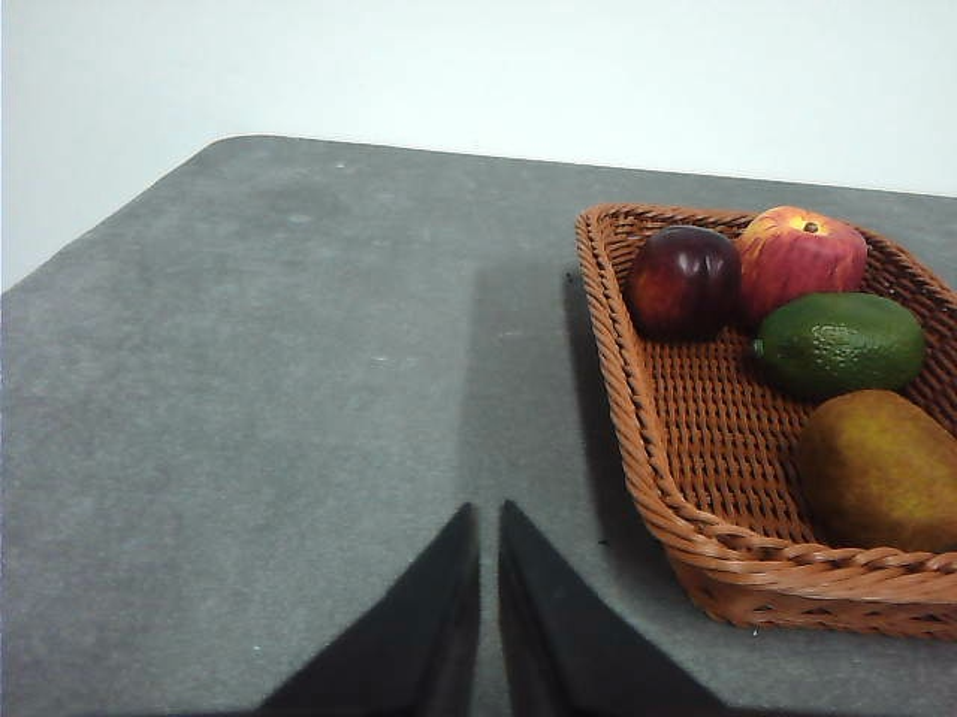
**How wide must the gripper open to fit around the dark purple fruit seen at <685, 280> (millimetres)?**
Just about 62 mm.

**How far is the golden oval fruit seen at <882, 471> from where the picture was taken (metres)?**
That's 0.247 m.

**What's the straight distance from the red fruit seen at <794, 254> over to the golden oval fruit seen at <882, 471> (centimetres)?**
It comes to 15.3 cm.

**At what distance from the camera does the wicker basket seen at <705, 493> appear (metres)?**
I'd say 0.288 m.

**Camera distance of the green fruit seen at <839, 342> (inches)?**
12.8 in from the camera.

